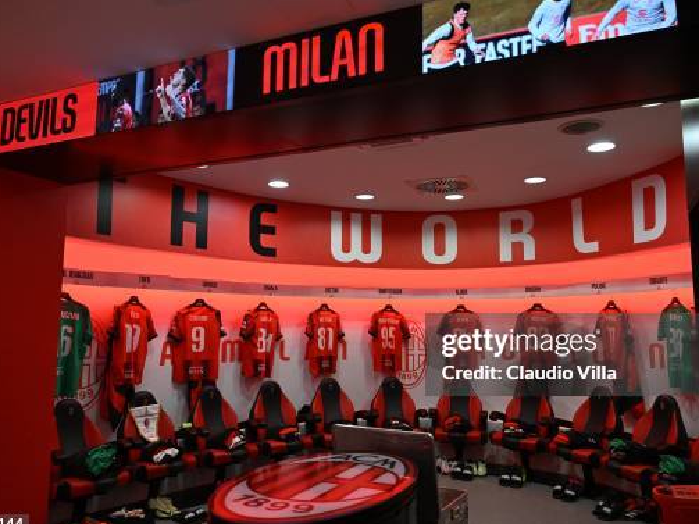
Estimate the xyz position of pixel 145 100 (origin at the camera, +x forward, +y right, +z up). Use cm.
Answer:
(260, -97, 77)

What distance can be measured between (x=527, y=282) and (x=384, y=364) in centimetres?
188

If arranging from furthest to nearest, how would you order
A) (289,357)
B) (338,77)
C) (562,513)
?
(289,357), (562,513), (338,77)

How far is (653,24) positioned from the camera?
5.57 feet

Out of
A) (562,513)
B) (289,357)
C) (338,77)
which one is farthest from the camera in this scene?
(289,357)

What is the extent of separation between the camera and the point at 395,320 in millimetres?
6378

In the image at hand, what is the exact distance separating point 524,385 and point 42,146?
5025 millimetres

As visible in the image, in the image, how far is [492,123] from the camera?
247 centimetres

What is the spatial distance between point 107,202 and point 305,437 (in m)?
2.85

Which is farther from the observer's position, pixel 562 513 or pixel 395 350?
pixel 395 350

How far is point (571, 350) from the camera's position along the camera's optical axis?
228 inches

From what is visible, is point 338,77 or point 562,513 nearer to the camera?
point 338,77

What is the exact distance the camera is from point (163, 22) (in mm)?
2263

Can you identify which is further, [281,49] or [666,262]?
[666,262]

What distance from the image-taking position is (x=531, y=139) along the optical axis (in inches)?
155

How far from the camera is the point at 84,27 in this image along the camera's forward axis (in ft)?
7.55

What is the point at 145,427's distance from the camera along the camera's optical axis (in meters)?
4.72

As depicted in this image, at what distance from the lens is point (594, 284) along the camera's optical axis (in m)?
5.56

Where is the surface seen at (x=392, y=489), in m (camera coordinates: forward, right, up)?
(2.12, 0.17, -0.88)

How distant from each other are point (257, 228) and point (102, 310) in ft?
5.57

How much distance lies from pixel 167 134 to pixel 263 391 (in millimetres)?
3659

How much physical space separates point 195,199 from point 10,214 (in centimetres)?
209

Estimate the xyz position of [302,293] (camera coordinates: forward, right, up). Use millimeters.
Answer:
(6169, -533, -359)
